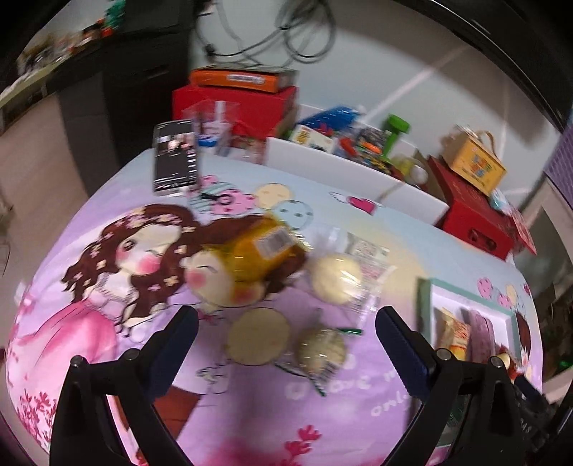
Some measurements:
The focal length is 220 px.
I want to know how far point (343, 132) is from the camera. Roughly is fine. Around 54 cm.
Less than 4.7 cm between the lens and point (397, 319)? No.
Which one is less deep in the scene, point (385, 79) or point (374, 374)? Point (374, 374).
Now find how far point (385, 79) is from point (256, 156). Roughly is fine. Around 45 cm.
Checking: how far is point (160, 81) from my camera right now? Roughly is fine. Around 38 cm.
Could you estimate how far point (256, 156) is from the camera? Roughly is fine. Around 47 cm.
From the camera, how far is point (200, 67)? Roughly is fine. Around 51 cm.
